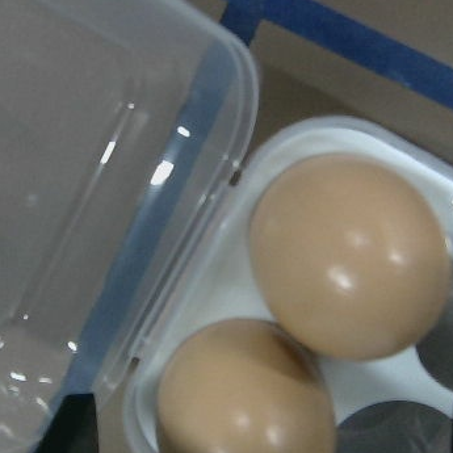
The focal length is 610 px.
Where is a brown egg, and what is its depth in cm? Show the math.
Location: (247, 431)
Edge pixels: (158, 424), (334, 424)
Size in pixels = 334 - 158 = 176 px
True size ~ 3.9 cm
Depth = focal length * true size / size in pixels = 610 * 3.9 / 176 = 13.5 cm
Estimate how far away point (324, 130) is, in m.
0.141
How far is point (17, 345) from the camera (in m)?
0.180
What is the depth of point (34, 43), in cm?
16.1
